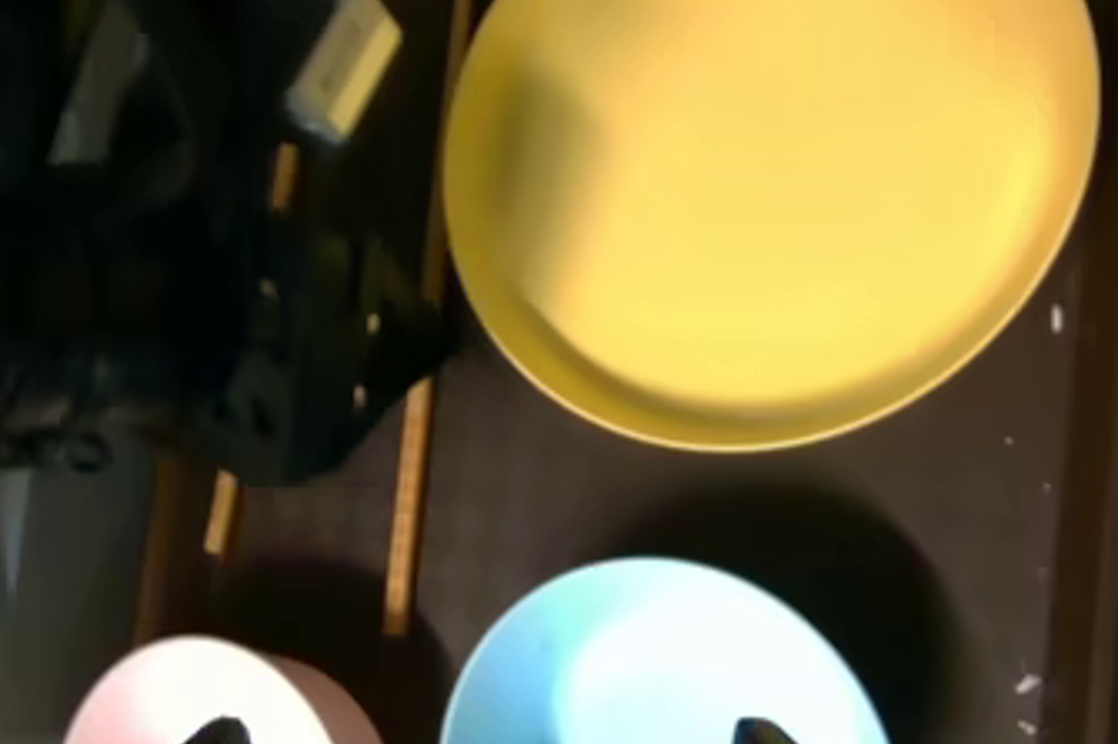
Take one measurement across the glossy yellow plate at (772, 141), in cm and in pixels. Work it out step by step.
Actual size ≈ 18.4 cm
Opposite edges: (448, 136), (1096, 136)
Size in pixels = 1096 - 448 = 648 px
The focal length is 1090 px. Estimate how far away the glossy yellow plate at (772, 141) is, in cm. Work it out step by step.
Distance = focal length * actual size / size in pixels = 1090 * 18.4 / 648 = 31.0 cm
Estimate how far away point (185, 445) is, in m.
0.280
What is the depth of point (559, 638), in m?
0.315
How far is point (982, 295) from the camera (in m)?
0.285
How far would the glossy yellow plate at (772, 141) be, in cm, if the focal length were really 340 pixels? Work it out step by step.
Distance = focal length * actual size / size in pixels = 340 * 18.4 / 648 = 9.7 cm
